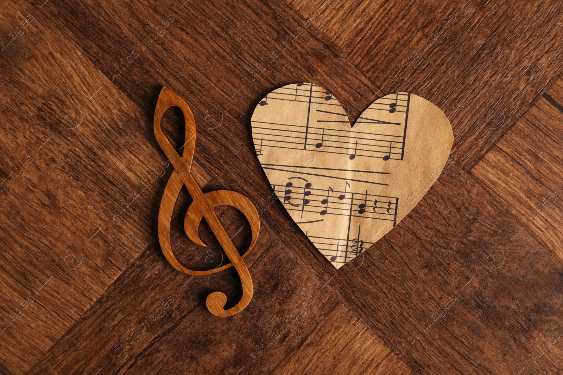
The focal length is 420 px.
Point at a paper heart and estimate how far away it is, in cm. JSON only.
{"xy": [348, 162], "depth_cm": 13.9}
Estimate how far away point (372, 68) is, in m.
0.14
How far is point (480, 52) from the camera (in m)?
0.14
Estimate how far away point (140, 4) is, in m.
0.14
